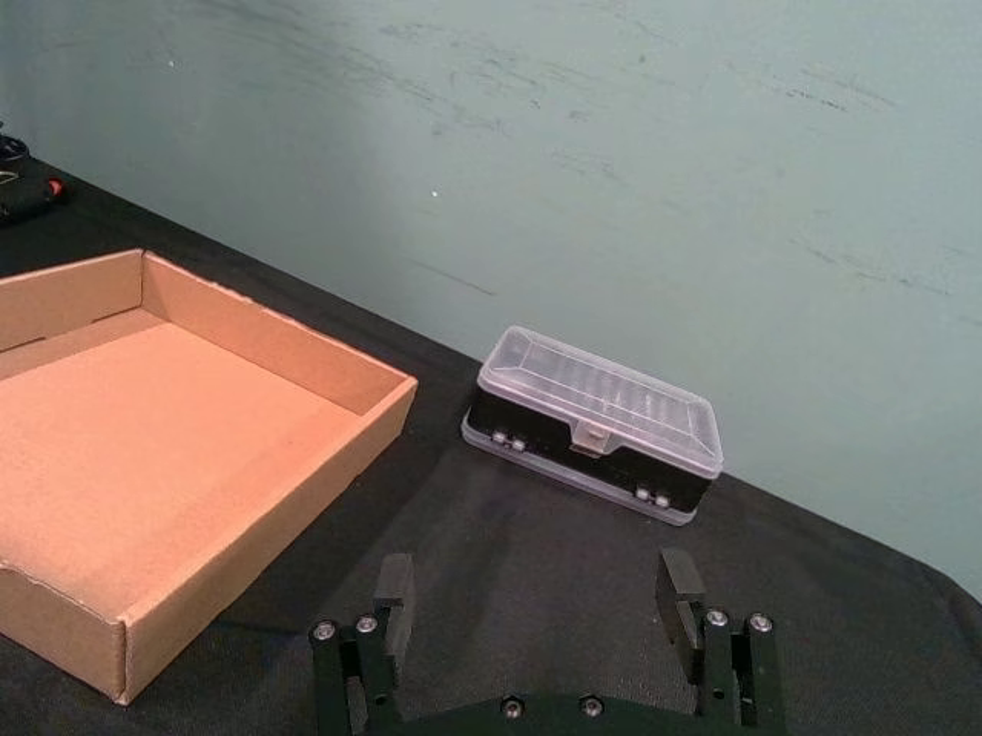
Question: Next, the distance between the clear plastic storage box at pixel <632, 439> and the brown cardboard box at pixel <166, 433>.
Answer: 25.2 centimetres

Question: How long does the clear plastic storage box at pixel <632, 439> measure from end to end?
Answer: 15.3 centimetres

